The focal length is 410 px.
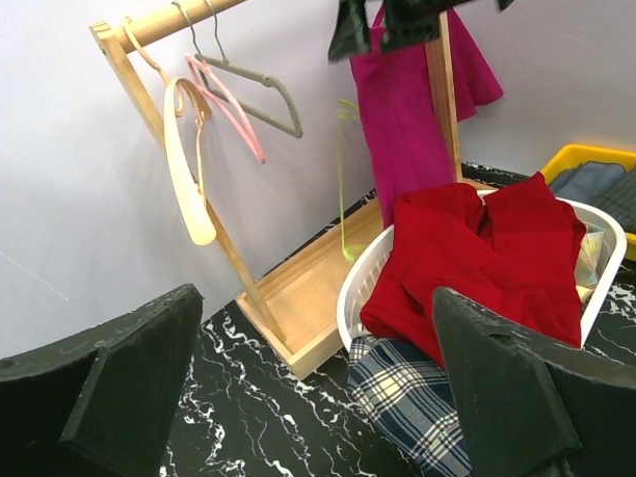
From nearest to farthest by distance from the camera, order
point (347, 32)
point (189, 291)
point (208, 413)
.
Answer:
point (189, 291) → point (347, 32) → point (208, 413)

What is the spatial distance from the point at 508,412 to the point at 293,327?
733mm

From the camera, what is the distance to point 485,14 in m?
0.864

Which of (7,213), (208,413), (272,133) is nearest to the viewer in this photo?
(7,213)

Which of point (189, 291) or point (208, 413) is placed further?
point (208, 413)

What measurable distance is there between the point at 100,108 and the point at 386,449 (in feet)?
2.226

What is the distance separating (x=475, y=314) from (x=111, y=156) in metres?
0.699

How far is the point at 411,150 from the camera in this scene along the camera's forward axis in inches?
28.46

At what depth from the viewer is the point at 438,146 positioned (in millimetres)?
804

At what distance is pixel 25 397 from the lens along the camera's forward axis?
0.061 m

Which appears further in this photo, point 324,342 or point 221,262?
point 221,262

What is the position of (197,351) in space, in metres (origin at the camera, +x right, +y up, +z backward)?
(-0.249, -0.236, -0.839)

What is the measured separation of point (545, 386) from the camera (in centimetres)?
7.6

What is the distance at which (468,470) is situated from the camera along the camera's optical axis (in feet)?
1.244

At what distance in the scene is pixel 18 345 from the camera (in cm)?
68.0

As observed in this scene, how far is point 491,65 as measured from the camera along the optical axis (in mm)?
922

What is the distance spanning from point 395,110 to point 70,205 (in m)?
0.557

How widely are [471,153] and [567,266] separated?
66.2 centimetres

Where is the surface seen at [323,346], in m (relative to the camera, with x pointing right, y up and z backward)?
(0.010, -0.190, -0.708)

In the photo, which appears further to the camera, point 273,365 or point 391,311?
point 273,365

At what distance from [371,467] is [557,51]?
839 mm

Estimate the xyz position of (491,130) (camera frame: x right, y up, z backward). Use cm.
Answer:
(43.7, 27.3, -101.8)

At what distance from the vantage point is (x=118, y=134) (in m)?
0.669
